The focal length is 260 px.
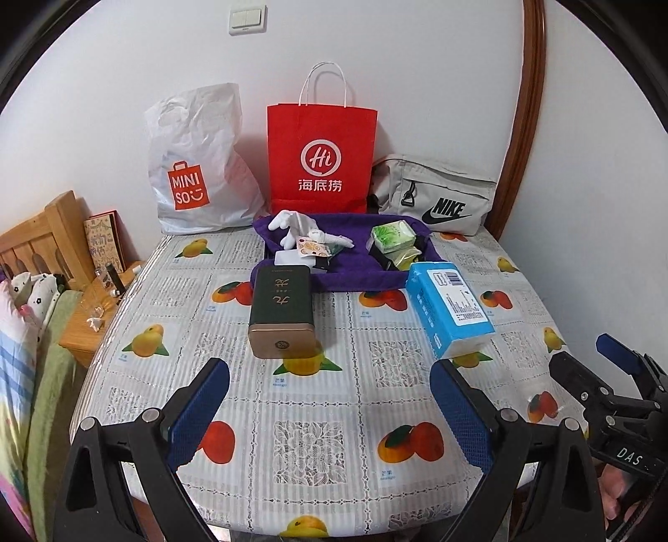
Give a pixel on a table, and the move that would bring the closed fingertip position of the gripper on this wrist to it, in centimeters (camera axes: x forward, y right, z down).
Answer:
(334,420), offset (14.3, 0.6, 11.9)

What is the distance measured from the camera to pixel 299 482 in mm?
216

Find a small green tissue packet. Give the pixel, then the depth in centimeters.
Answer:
(392, 238), 47.0 centimeters

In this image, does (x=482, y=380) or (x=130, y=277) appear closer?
(x=482, y=380)

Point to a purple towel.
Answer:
(359, 271)

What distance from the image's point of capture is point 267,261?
416mm

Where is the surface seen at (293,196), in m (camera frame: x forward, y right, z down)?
(0.559, -0.083, -0.215)

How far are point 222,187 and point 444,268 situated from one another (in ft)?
1.446

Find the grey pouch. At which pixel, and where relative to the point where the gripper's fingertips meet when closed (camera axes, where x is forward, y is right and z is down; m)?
[438,195], offset (0.421, 0.264, -0.262)

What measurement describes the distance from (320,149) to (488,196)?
46.8cm

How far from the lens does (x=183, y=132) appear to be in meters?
0.353

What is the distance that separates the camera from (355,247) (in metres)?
0.524

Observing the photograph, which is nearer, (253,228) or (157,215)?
(253,228)

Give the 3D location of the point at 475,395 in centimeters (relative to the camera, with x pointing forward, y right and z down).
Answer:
(7.7, 5.3, 3.9)

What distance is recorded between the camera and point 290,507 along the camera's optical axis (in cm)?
19.3

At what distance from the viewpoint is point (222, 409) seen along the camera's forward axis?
267 mm

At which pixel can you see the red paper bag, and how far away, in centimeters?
[321,159], 49.9 centimeters

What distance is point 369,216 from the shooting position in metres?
0.570

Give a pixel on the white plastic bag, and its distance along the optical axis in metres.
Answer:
[196,167], 0.400 metres

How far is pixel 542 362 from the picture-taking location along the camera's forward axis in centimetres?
33.4

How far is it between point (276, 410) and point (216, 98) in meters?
0.511

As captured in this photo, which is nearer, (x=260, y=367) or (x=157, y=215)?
(x=260, y=367)

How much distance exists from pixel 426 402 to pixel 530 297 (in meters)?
0.403
